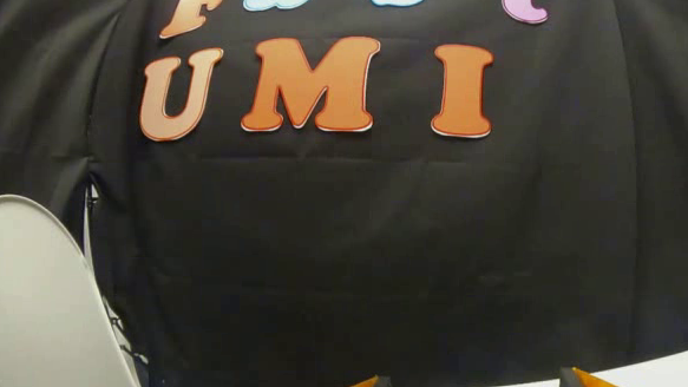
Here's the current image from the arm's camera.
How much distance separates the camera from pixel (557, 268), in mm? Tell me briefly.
The estimated depth of pixel (557, 268) from the camera is 970 mm.
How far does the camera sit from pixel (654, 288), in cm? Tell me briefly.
Seen from the camera, pixel (654, 288) lies at a depth of 83 cm.
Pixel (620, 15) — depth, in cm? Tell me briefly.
From the viewpoint of this photo, pixel (620, 15) is 101 cm away.
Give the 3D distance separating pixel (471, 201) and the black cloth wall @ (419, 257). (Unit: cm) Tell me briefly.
From pixel (471, 201) to the black cloth wall @ (419, 257) it is 23 cm.
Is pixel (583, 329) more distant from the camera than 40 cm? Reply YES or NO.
YES
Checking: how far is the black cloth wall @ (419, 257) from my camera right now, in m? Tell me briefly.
Looking through the camera, the black cloth wall @ (419, 257) is about 1.04 m away.
